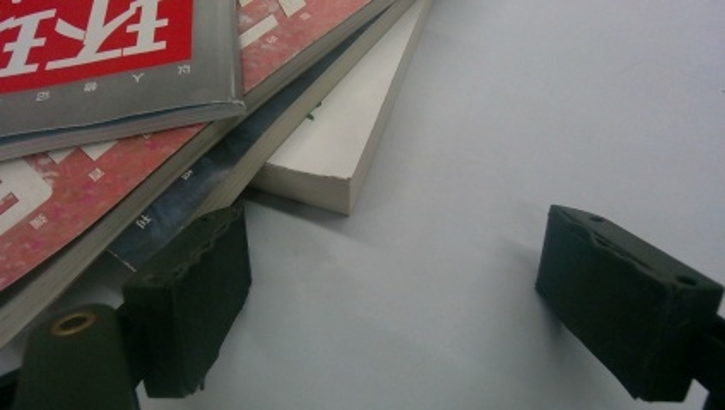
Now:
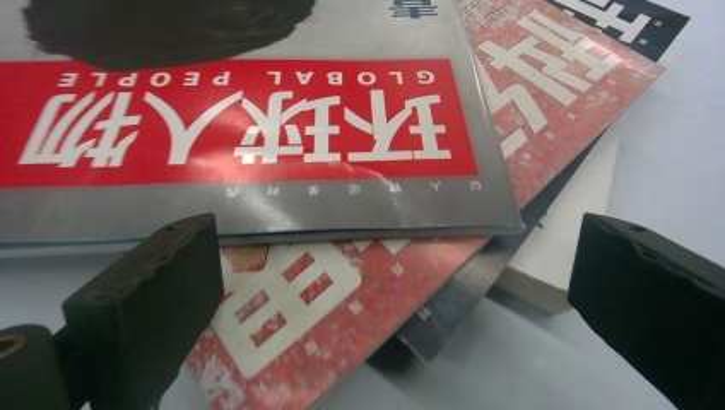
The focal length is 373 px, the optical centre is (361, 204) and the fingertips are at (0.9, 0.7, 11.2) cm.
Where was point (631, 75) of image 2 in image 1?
out of view
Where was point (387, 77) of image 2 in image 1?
out of view
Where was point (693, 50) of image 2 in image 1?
out of view
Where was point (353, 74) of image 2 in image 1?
out of view
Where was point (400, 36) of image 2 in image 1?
out of view
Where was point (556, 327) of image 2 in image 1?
[351, 226]
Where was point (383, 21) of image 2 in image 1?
out of view
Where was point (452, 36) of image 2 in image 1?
out of view
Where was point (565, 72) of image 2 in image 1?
out of view
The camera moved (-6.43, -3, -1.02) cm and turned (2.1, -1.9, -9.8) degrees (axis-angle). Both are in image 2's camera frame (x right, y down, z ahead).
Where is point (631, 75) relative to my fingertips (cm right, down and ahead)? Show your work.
Same point in image 1: out of view, so can't triangulate
Depth by eye ≈ 13.6 cm
Right of the camera = (x − centre x) × depth ÷ focal length = (631 − 361) × 13.6 ÷ 373 = 9.8 cm
Down from the camera = (y − centre y) × depth ÷ focal length = (75 − 204) × 13.6 ÷ 373 = -4.7 cm
From the fingertips = (right, down, depth) − fingertips = (9.8, -4.7, 13.6) − (0.9, 0.7, 11.2) = (8.9, -5.4, 2.4) cm
Between the fingers? no
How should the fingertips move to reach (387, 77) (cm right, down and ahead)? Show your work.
Same point in image 1: out of view, so can't triangulate
Depth by eye ≈ 12.2 cm
Right of the camera = (x − centre x) × depth ÷ focal length = (387 − 361) × 12.2 ÷ 373 = 0.9 cm
Down from the camera = (y − centre y) × depth ÷ focal length = (77 − 204) × 12.2 ÷ 373 = -4.2 cm
From the fingertips = (right, down, depth) − fingertips = (0.9, -4.2, 12.2) − (0.9, 0.7, 11.2) = (0.0, -4.9, 1.0) cm
Between the fingers? no
